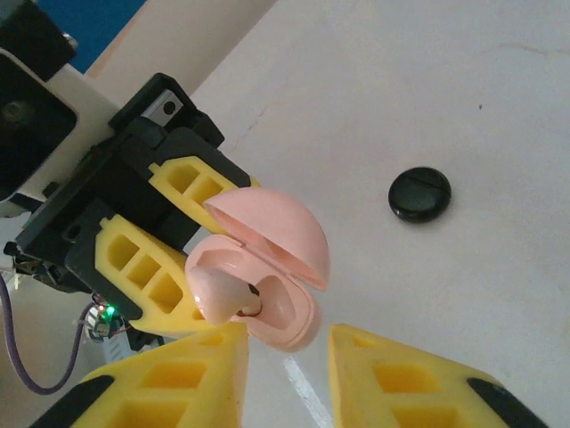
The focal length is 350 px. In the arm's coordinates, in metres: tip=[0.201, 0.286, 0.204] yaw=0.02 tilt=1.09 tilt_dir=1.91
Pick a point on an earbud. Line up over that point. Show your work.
Earbud: at (218, 295)
Where the gripper would land: (298, 342)
Error right in the picture ~ -0.011 m
Error up in the picture ~ 0.009 m
Picture right, in the arm's axes = (cos(yaw), sin(yaw)) = (cos(0.02), sin(0.02)) = (1.000, 0.020)
Picture up, in the arm's axes = (-sin(yaw), cos(yaw)) = (-0.020, 1.000)
Move = error right * picture right + error up * picture up = -0.011 * (1.000, 0.020) + 0.009 * (-0.020, 1.000) = (-0.011, 0.009) m
Goal = tip + move = (0.201, 0.286) + (-0.011, 0.009) = (0.190, 0.295) m
Distance to move = sqrt((-0.011)**2 + 0.009**2) = 0.014 m
Already lined up (within 0.02 m)? 0.014 < 0.02, so yes
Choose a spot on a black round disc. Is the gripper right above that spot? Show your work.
Black round disc: at (419, 195)
Where the gripper would land: (298, 342)
Error right in the picture ~ 0.021 m
Error up in the picture ~ 0.138 m
Picture right, in the arm's axes = (cos(yaw), sin(yaw)) = (cos(0.02), sin(0.02)) = (1.000, 0.020)
Picture up, in the arm's axes = (-sin(yaw), cos(yaw)) = (-0.020, 1.000)
Move = error right * picture right + error up * picture up = 0.021 * (1.000, 0.020) + 0.138 * (-0.020, 1.000) = (0.018, 0.138) m
Goal = tip + move = (0.201, 0.286) + (0.018, 0.138) = (0.219, 0.424) m
Distance to move = sqrt(0.018**2 + 0.138**2) = 0.139 m
Lined up (within 0.02 m)? 0.139 >= 0.02, so no
